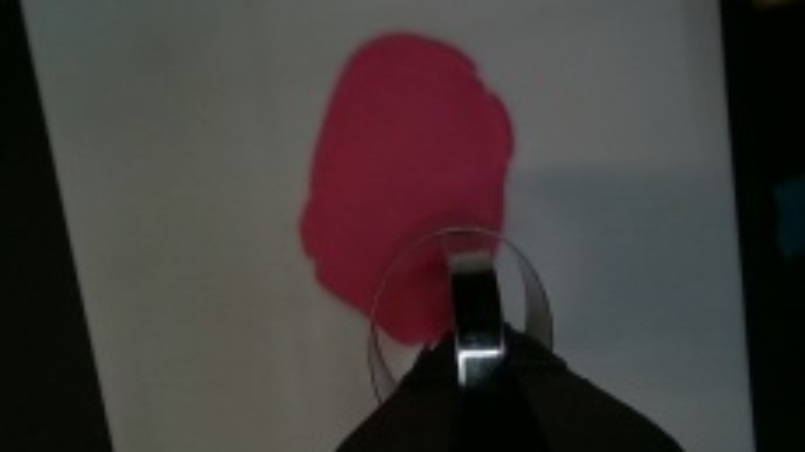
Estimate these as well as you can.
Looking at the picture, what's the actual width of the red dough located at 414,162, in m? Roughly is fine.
0.08 meters
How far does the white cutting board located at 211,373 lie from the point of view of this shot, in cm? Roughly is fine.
22 centimeters
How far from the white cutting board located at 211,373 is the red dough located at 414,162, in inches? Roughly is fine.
4 inches
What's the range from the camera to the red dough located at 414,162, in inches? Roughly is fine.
9 inches
